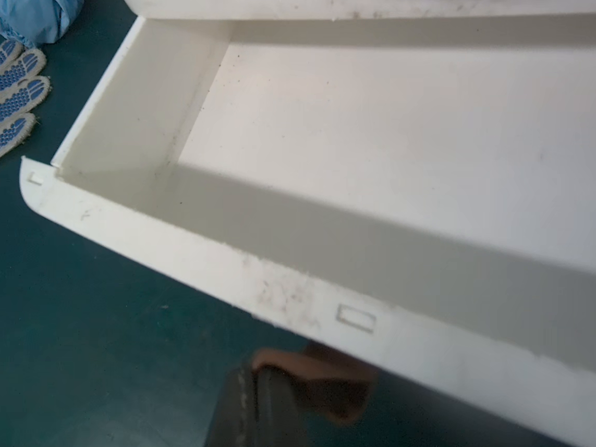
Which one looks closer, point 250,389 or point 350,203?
point 250,389

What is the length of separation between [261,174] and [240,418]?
12.3 centimetres

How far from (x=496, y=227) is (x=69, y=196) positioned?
176mm

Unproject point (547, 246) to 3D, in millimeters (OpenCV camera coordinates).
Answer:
(93, 7, 154)

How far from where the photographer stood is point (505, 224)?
0.520 ft

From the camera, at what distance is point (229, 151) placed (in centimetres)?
18.8

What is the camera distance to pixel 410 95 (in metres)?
0.182

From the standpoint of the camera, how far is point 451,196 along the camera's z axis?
165 millimetres

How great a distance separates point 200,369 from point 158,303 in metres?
0.039

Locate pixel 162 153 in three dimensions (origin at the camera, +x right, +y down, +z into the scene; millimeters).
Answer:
(-76, -37, 184)

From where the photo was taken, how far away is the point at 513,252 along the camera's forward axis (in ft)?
0.508

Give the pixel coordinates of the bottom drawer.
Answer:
(226, 248)

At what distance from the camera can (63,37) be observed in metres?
0.264

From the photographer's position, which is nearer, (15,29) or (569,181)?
(569,181)

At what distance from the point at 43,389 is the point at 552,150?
26.3cm

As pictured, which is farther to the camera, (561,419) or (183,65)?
(183,65)

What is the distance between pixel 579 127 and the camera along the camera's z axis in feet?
0.549

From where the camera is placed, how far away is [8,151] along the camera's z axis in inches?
8.89
